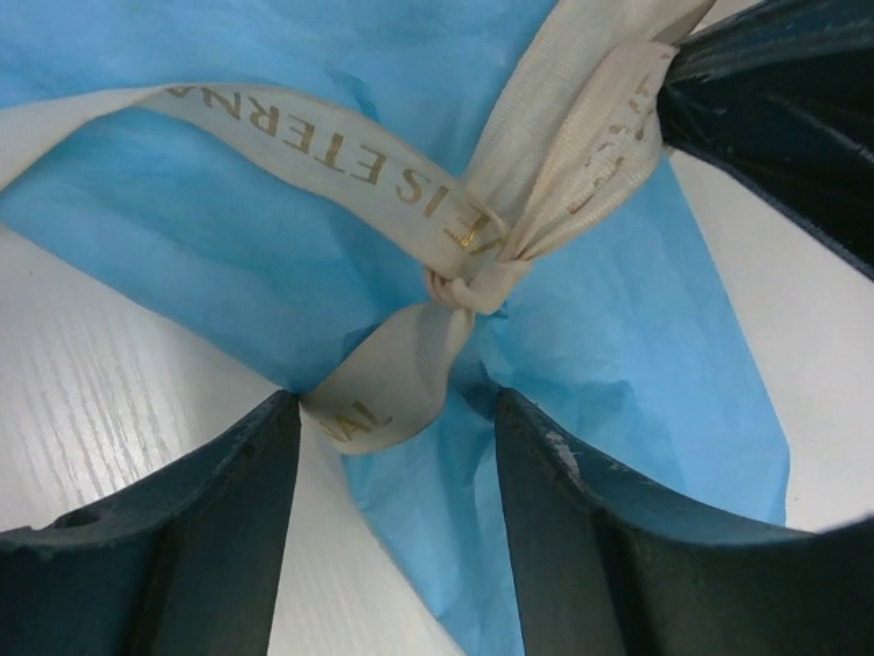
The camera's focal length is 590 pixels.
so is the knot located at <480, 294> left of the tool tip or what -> No
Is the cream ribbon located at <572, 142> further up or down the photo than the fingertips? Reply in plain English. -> In the photo, the cream ribbon located at <572, 142> appears further up.
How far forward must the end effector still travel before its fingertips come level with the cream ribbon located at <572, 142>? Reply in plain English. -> Along the tool axis, the cream ribbon located at <572, 142> sits beyond the tool tip by 3 centimeters.
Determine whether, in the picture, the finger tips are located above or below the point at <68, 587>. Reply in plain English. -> The finger tips appear above the point at <68, 587> in the picture.
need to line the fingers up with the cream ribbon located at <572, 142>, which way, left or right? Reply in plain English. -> In the photo, the cream ribbon located at <572, 142> is found to the right of the gripper.
